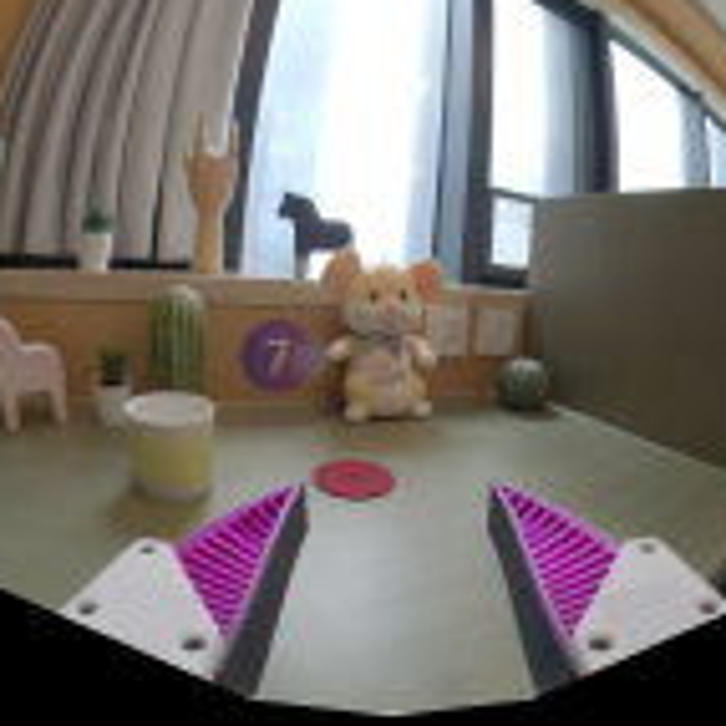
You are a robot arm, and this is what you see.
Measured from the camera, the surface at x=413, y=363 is 70 cm away.
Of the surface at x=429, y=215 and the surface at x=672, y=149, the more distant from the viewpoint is the surface at x=672, y=149.
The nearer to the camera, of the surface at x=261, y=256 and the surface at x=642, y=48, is the surface at x=261, y=256.
